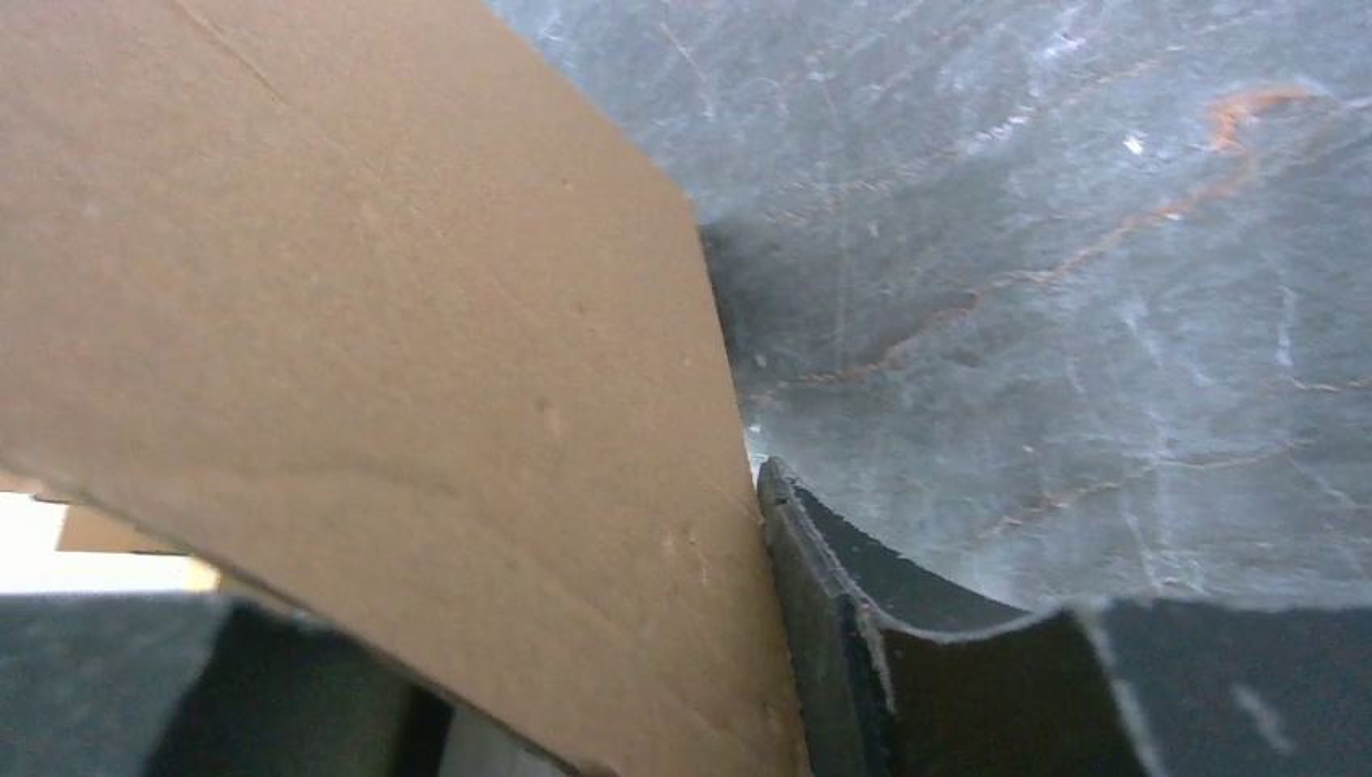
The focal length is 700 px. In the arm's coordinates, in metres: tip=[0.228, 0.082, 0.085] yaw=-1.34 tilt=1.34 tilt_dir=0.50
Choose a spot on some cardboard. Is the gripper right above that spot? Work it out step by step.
Cardboard: pixel (364, 368)
Spot straight below the gripper: (878, 510)
Offset right in the picture ≈ 0.036 m, ignoring height (the point only appears left of the landing spot because of the viewpoint)
Offset up in the picture ≈ -0.006 m, ignoring height (the point only appears above the landing spot because of the viewpoint)
Picture right, in the arm's axes = (cos(yaw), sin(yaw)) = (cos(-1.34), sin(-1.34)) = (0.229, -0.973)
Picture up, in the arm's axes = (-sin(yaw), cos(yaw)) = (0.973, 0.229)
Move = offset right × picture right + offset up × picture up = 0.036 × (0.229, -0.973) + (-0.006) × (0.973, 0.229) = (0.002, -0.036) m
Goal = tip + move = (0.228, 0.082) + (0.002, -0.036) = (0.230, 0.046) m
Distance to move = √(0.002² + (-0.036)²) = 0.036 m
Lined up (within 0.02 m)? 0.036 ≥ 0.02, so no
